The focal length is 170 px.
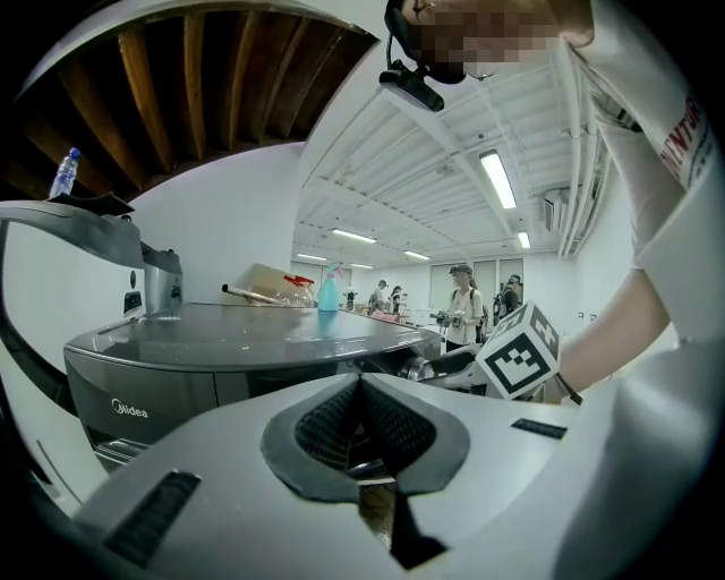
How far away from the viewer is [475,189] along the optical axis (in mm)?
2160

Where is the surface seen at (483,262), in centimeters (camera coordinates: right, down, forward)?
(358.0, -80.1, 433.4)

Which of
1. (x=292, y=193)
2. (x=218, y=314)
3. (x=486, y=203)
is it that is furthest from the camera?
(x=486, y=203)

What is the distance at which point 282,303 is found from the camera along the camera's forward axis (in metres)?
0.954

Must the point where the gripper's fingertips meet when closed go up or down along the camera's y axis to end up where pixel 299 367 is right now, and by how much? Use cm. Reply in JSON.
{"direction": "down", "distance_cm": 2.5}

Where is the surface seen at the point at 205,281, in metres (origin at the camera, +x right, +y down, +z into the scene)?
(-1.276, -0.068, 1.132)

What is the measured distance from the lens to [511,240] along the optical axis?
3387 mm

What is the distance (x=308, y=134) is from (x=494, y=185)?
7.056ft

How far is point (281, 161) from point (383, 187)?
64.68 inches

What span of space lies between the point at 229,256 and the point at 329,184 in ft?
6.368

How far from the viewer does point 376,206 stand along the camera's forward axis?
3049mm

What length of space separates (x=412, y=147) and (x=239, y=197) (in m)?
1.931

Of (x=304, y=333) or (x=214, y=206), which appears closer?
(x=304, y=333)

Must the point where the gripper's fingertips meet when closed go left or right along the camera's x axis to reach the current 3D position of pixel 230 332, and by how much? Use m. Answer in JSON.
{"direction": "left", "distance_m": 0.208}

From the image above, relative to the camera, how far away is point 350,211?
3404mm

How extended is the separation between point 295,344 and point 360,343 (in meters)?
0.093

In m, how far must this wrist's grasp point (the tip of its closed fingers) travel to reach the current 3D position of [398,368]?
0.163

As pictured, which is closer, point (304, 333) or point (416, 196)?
point (304, 333)

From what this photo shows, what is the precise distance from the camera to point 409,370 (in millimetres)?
253

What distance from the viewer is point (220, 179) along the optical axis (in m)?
1.087

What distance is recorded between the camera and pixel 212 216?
3.643 ft

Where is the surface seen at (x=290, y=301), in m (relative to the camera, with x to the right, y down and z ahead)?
(-0.410, 0.072, 0.967)

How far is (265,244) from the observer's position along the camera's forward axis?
4.928 ft

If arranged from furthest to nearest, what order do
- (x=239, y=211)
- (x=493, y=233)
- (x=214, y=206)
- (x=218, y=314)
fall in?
(x=493, y=233)
(x=239, y=211)
(x=214, y=206)
(x=218, y=314)

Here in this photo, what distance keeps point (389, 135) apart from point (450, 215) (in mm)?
2239

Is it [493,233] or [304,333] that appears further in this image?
[493,233]

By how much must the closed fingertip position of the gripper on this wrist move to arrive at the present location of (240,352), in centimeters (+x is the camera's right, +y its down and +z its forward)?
(-13.7, 1.5, 4.7)
